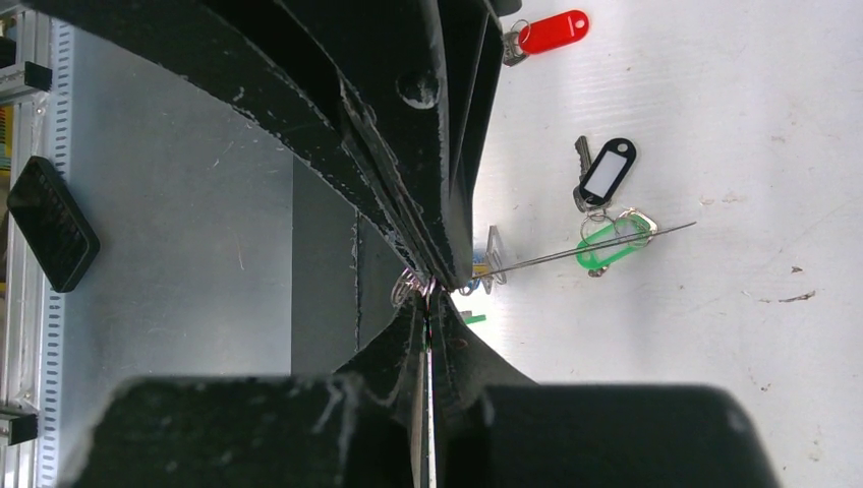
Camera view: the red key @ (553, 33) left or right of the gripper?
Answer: right
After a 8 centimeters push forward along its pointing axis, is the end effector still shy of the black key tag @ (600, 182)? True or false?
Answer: true
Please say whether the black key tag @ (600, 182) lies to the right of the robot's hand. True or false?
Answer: true
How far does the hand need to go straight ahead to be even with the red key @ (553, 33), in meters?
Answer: 0.223
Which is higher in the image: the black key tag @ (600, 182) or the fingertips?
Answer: the black key tag @ (600, 182)
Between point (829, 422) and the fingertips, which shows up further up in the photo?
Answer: the fingertips
